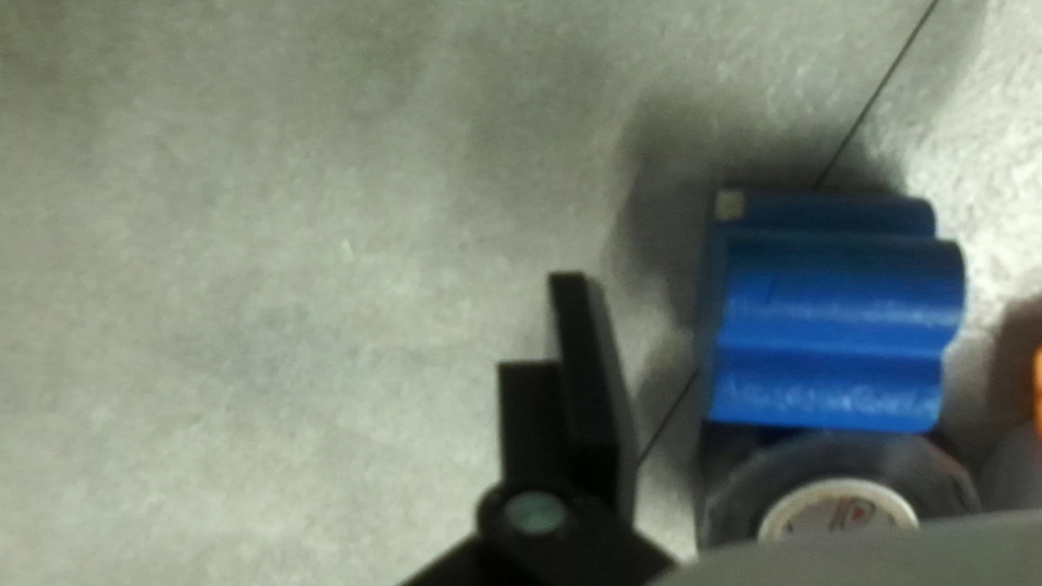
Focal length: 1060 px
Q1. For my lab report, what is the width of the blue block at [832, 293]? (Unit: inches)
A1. 1.7 in

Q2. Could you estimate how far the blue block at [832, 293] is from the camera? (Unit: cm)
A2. 17.9 cm

